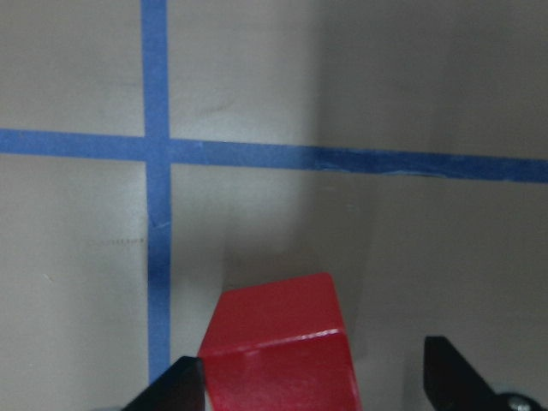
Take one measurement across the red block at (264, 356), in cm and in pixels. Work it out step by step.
Physical size ≈ 4.7 cm
Edges: (204, 368), (346, 340)
Size in the image = √((346 - 204)² + (368 - 340)²) = 145 px
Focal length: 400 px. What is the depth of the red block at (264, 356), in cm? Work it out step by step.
Depth = focal length · physical size / size in the image = 400 · 4.7 / 145 = 13.0 cm
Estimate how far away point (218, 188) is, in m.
0.166
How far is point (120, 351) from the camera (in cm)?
18.1
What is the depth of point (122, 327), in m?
0.178
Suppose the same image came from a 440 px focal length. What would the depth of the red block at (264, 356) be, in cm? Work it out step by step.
Depth = focal length · physical size / size in the image = 440 · 4.7 / 145 = 14.3 cm
